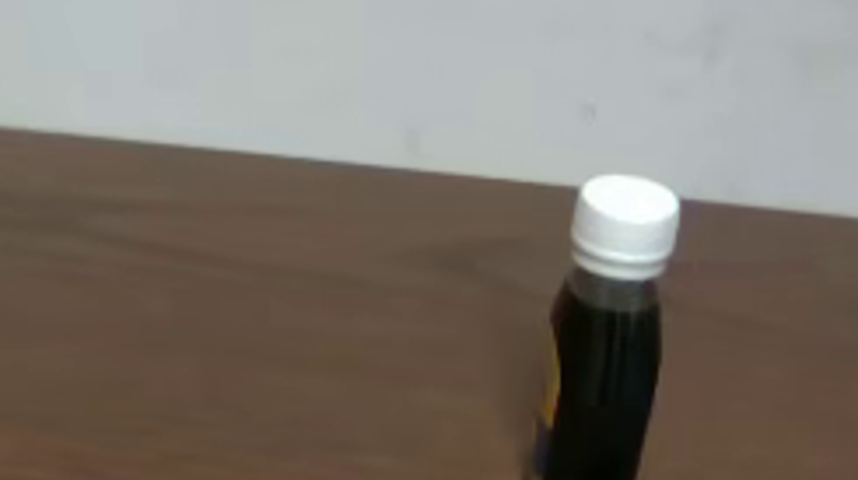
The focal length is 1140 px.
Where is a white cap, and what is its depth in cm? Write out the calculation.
Pixel: (625, 208)
Edge pixels: (572, 227), (677, 227)
Apparent size = 677 − 572 = 105 px
Actual size ≈ 2.9 cm
Distance from the camera = focal length × actual size ÷ apparent size = 1140 × 2.9 ÷ 105 = 31.5 cm
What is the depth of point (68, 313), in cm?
47.4
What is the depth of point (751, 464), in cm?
40.9
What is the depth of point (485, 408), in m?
0.431
